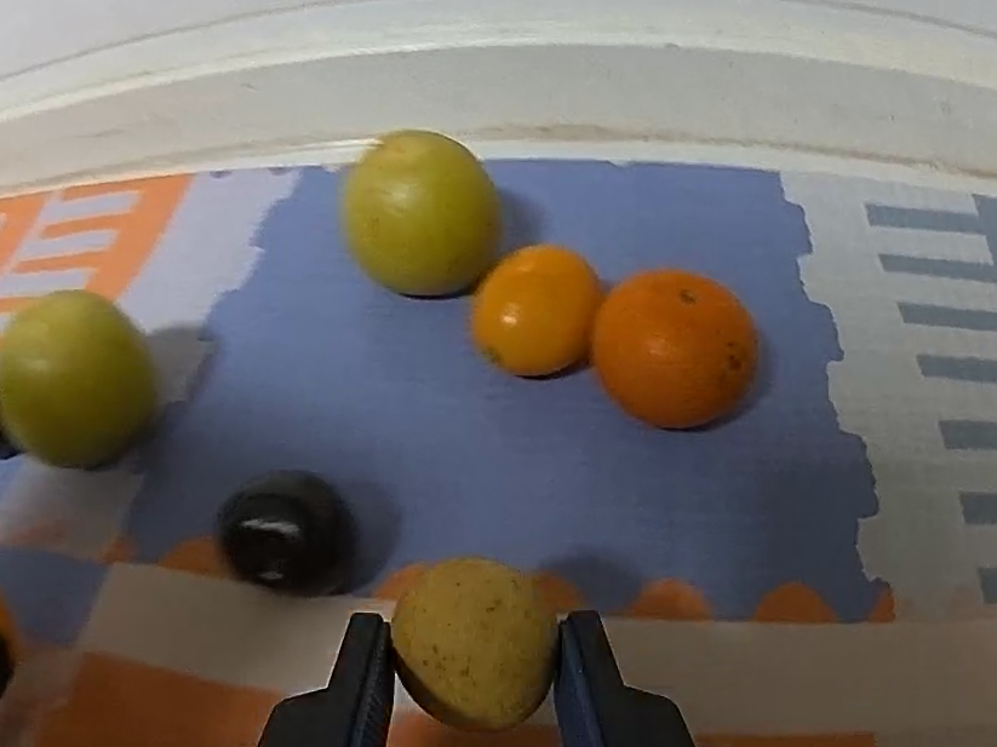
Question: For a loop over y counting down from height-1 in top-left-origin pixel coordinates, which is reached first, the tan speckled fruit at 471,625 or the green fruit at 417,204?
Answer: the tan speckled fruit

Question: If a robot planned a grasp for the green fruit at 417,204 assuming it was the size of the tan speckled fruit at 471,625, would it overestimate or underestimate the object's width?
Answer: underestimate

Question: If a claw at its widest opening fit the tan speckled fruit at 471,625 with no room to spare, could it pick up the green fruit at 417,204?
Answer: no

